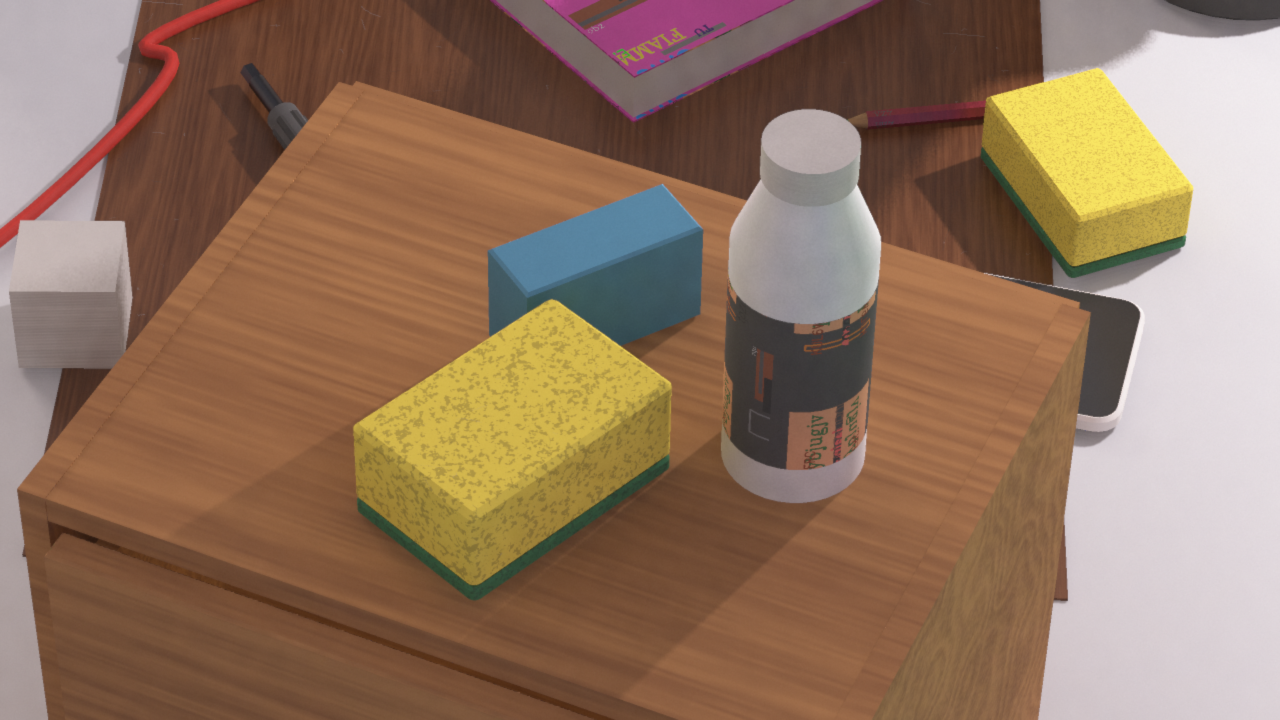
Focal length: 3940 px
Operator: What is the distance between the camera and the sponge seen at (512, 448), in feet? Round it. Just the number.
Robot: 4
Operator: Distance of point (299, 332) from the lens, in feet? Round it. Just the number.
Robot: 4
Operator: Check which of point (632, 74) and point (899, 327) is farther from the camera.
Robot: point (632, 74)
